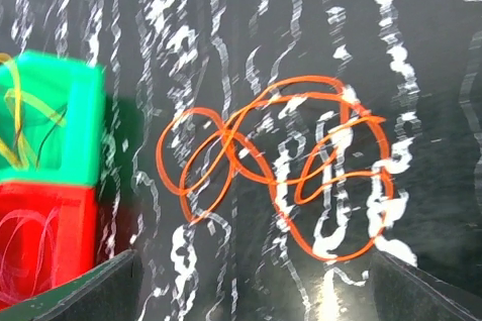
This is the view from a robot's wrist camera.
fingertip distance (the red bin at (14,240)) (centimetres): 41.6
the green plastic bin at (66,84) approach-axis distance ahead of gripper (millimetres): 266
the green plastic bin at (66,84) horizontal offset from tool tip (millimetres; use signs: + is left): 189
